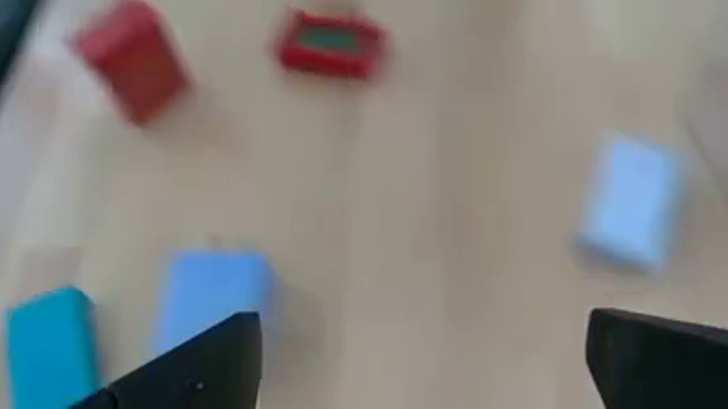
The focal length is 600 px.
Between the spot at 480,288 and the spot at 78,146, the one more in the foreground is the spot at 480,288.
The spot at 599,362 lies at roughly 10.2 centimeters from the camera.
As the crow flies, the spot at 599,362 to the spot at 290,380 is 18.8 centimeters.
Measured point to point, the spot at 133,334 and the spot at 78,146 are 13.3 centimeters apart.
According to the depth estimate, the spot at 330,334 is 27.6 centimeters from the camera.
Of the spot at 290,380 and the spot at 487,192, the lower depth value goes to the spot at 290,380.
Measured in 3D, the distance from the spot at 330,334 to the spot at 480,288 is 7.3 centimeters.
